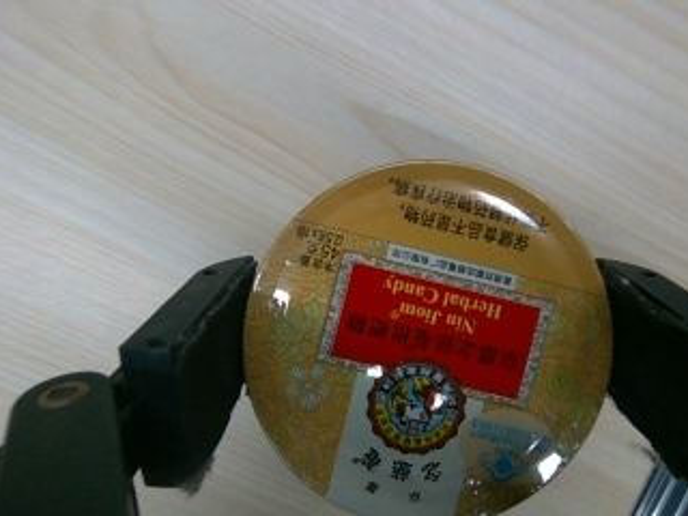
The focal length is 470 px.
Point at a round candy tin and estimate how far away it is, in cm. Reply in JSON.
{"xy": [428, 327], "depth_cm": 7.7}
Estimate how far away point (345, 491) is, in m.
0.08
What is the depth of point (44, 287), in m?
0.14
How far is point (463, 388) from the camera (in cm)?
7.8
